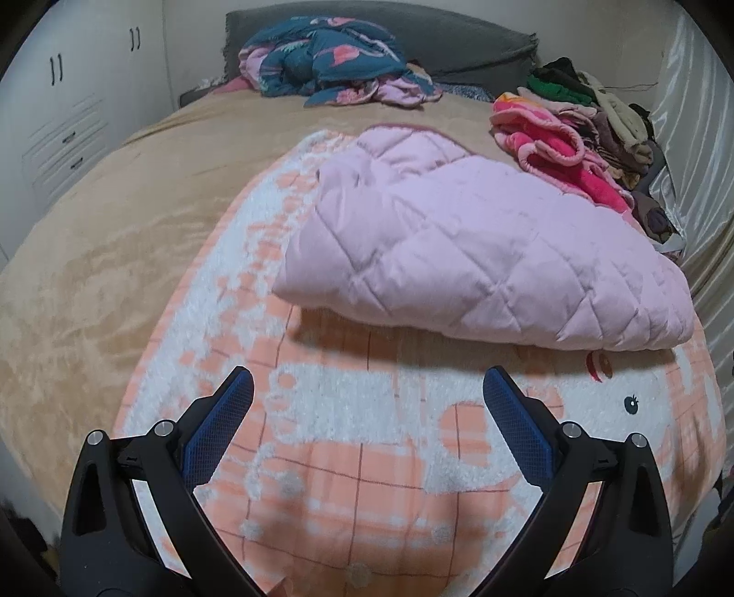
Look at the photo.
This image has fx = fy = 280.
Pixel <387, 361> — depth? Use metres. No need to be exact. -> 0.24 metres.
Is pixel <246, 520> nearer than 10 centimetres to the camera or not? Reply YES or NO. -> NO
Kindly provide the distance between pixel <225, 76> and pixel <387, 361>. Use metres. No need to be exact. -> I'd say 2.25 metres.
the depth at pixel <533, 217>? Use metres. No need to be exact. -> About 0.22 metres.
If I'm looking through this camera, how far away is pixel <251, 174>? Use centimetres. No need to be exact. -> 46 centimetres, roughly.
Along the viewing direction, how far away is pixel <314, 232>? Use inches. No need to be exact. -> Around 8 inches.
